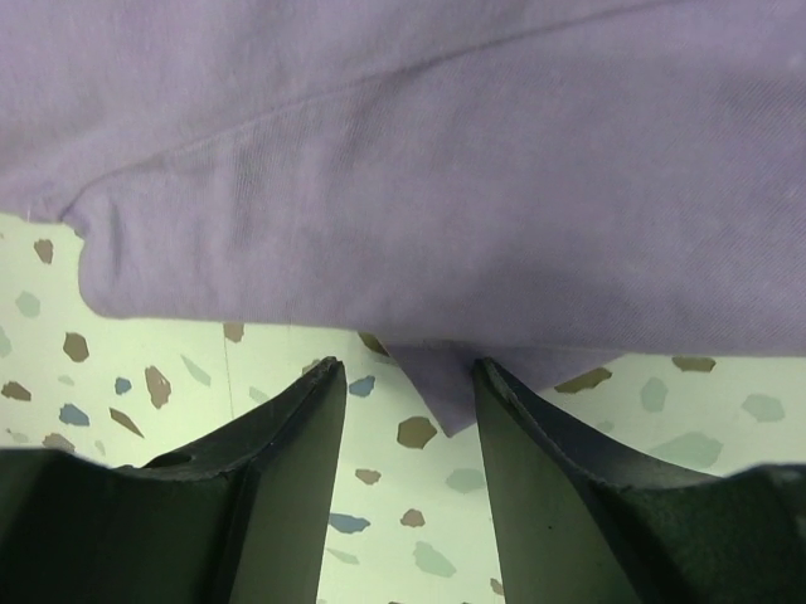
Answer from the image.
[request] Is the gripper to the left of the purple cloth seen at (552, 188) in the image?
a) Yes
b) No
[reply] a)
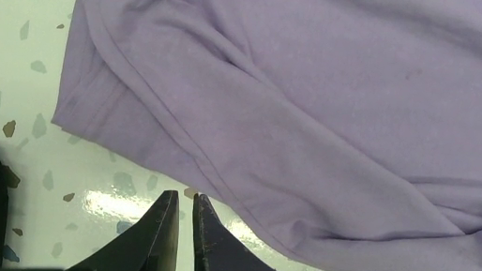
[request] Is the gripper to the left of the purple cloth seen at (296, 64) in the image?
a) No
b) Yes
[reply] b)
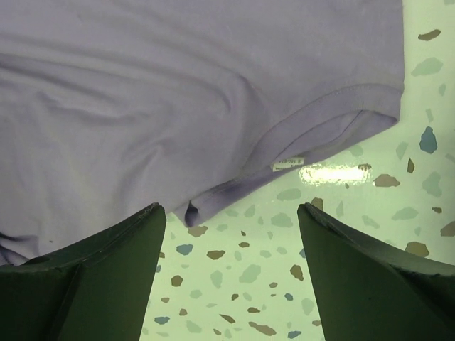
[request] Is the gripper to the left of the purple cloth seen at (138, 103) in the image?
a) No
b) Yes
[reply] a)
